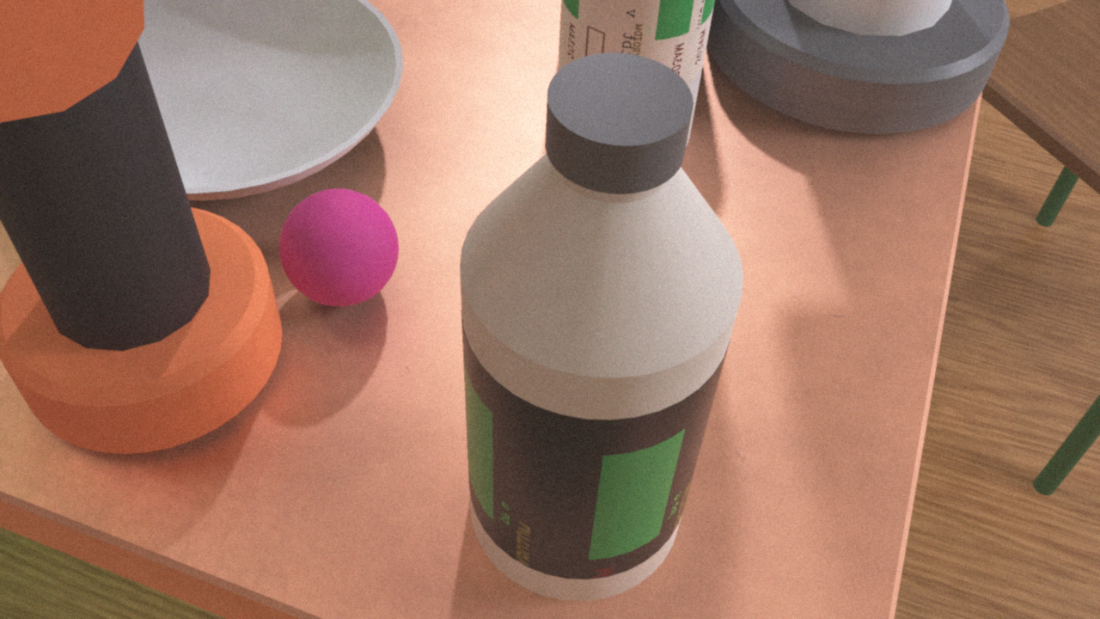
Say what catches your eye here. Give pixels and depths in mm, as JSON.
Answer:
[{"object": "bowl", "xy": [266, 86], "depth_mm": 463}, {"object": "bottle", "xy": [594, 336], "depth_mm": 225}]

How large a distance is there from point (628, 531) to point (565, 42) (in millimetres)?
210

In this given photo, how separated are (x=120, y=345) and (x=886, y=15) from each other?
0.334 meters

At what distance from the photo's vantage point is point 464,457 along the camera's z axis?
1.139 feet

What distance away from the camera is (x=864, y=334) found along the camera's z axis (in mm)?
388

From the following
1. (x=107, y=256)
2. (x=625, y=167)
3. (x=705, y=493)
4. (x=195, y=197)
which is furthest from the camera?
(x=195, y=197)

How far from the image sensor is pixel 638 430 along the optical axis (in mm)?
246

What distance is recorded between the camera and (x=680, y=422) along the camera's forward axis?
0.832 ft

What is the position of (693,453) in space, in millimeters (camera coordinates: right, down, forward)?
(39, 39, 279)

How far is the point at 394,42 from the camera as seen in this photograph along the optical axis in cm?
44.4

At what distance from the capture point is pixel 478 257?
0.791 ft

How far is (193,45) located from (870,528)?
35.6 centimetres

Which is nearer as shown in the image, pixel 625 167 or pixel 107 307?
pixel 625 167

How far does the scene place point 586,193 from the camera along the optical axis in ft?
0.711

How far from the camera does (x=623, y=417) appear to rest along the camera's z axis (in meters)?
0.241

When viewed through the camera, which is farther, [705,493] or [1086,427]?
[1086,427]

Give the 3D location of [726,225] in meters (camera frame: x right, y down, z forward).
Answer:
(0.072, -0.034, 0.423)

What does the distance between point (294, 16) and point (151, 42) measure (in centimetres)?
6.4
